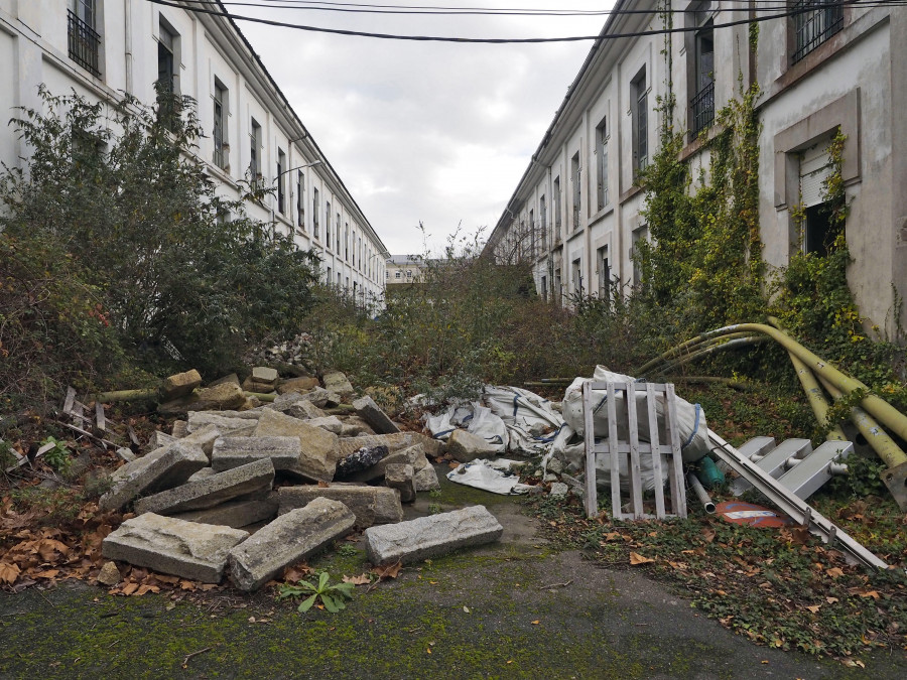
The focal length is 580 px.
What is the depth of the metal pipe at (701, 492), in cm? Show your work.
Endpoints: (688, 472), (713, 512)
True size ≈ 37.6 cm
Apparent size = √((713 − 688)² + (512 − 472)²) = 47 px
Distance from the camera = focal length × true size ÷ apparent size = 580 × 37.6 ÷ 47 = 464.0 cm
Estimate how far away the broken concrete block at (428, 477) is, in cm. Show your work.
Endpoints: (428, 464), (428, 491)
True size ≈ 24.6 cm
Apparent size = 491 − 464 = 27 px
Distance from the camera = focal length × true size ÷ apparent size = 580 × 24.6 ÷ 27 = 528.4 cm
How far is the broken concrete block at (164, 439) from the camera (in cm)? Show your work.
Endpoints: (148, 446), (177, 438)
True size ≈ 27.1 cm
Apparent size = √((177 − 148)² + (446 − 438)²) = 30 px
Distance from the camera = focal length × true size ÷ apparent size = 580 × 27.1 ÷ 30 = 523.9 cm
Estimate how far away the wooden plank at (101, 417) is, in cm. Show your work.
Endpoints: (99, 402), (101, 431)
True size ≈ 29.1 cm
Apparent size = √((101 − 99)² + (431 − 402)²) = 29 px
Distance from the camera = focal length × true size ÷ apparent size = 580 × 29.1 ÷ 29 = 582.0 cm
